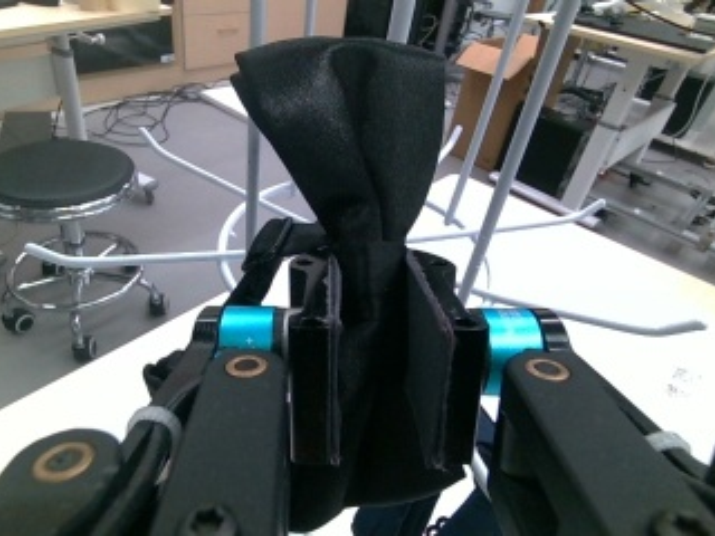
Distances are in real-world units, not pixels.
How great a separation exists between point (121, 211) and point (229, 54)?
5.031ft

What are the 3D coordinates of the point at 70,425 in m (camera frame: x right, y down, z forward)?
(-0.206, 0.113, 0.332)

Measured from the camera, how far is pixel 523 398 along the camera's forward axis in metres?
0.068

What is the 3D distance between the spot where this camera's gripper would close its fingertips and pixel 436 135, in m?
0.042

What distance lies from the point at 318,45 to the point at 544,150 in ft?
7.439

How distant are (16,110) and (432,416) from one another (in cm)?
255.2

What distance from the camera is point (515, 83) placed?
210.5 centimetres

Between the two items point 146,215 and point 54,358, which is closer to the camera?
point 54,358

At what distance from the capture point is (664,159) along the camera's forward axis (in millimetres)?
2838

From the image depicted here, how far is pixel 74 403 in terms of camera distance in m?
0.348

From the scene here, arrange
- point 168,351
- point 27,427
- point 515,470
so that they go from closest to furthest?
point 515,470
point 27,427
point 168,351

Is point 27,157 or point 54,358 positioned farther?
point 54,358

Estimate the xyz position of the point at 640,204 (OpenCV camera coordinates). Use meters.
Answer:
(1.292, -0.293, 2.317)

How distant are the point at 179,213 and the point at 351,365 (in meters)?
1.746

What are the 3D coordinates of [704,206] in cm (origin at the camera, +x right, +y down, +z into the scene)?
(149.1, -26.5, 219.1)

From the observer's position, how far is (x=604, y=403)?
66 millimetres

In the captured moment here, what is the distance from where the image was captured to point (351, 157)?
0.080 m

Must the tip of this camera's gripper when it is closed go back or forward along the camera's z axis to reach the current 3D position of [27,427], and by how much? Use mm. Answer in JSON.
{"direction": "forward", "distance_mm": 213}

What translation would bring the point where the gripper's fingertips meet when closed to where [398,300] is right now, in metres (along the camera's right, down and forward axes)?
(0.006, -0.001, -0.025)

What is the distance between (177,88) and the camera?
2.645 meters

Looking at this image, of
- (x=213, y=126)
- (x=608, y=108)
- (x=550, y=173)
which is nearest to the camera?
(x=608, y=108)

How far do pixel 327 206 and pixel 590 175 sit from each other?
2169mm

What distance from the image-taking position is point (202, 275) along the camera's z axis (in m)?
1.477

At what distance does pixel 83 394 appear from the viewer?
0.356 meters

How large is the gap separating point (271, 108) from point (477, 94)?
7.563 ft

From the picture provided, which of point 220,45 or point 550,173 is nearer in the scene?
point 550,173

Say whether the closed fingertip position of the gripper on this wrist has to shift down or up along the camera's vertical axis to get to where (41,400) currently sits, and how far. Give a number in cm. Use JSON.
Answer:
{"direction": "down", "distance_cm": 9.3}
